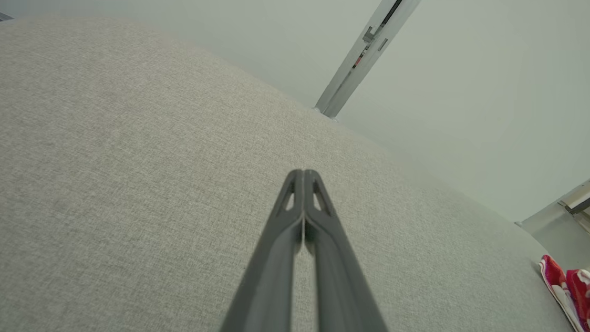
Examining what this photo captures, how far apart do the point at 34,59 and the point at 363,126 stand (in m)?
0.756

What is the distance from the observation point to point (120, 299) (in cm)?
14.1

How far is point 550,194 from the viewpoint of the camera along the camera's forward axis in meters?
0.937

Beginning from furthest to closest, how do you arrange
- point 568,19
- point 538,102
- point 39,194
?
point 538,102
point 568,19
point 39,194

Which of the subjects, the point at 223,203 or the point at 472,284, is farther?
the point at 472,284

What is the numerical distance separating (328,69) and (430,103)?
0.326 m

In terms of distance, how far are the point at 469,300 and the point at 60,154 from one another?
40.6 cm

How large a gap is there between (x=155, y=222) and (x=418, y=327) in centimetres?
23.5

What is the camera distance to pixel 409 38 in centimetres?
65.3

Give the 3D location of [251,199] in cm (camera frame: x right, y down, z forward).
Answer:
(-3.8, 2.9, 22.6)

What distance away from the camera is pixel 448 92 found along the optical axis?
730 millimetres

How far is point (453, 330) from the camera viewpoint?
237mm

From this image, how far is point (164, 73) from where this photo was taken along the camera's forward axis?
0.976 ft

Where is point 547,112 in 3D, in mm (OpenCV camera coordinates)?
(773, -165, 740)

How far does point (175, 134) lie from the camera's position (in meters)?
0.236

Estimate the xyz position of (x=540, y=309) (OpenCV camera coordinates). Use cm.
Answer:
(35.1, 20.7, 34.3)

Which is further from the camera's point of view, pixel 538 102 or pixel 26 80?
pixel 538 102

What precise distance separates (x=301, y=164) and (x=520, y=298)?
1.164ft

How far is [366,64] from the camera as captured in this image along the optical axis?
0.702 m

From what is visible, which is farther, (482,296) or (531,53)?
(531,53)

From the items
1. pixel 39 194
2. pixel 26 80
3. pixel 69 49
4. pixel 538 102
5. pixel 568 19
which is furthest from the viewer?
pixel 538 102

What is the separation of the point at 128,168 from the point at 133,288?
0.293 feet

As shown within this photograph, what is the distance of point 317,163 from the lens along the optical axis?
0.312 meters
